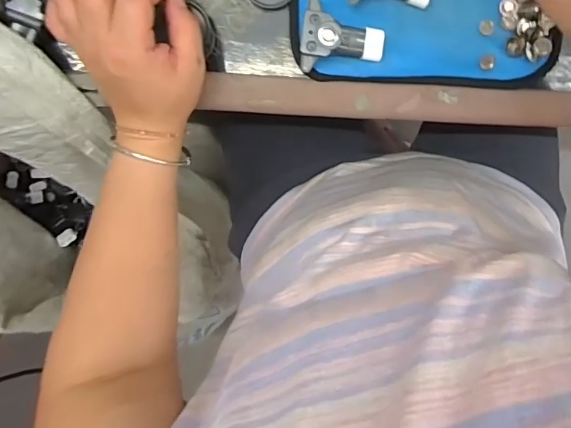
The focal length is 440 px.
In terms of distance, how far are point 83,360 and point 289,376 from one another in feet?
0.47

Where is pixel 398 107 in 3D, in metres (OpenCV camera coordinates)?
(0.094, -0.089, 0.351)

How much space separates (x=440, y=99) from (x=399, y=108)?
35 mm

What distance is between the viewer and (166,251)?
0.36m

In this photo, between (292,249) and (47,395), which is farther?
(292,249)

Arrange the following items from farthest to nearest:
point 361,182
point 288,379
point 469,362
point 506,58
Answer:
point 361,182, point 506,58, point 288,379, point 469,362

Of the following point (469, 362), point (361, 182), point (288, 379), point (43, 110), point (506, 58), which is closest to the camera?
point (469, 362)

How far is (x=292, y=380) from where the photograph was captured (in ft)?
0.88

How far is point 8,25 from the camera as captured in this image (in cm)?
35.1

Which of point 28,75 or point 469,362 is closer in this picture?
point 469,362

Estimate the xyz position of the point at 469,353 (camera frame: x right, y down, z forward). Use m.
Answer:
(0.103, 0.076, 0.245)

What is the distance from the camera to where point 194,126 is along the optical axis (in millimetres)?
615

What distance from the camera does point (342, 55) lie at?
335 mm

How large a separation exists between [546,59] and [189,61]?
282 millimetres

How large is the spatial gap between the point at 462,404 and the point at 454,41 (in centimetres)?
26.4

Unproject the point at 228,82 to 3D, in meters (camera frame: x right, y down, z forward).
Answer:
(-0.044, -0.106, 0.350)

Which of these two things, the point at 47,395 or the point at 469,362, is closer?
the point at 469,362

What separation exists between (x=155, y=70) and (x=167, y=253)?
0.14 m

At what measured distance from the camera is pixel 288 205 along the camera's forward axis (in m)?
0.51

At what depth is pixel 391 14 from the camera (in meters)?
0.34

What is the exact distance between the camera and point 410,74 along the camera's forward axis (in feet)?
1.11

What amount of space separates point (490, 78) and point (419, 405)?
25.2 cm

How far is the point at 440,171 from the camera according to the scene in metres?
0.43
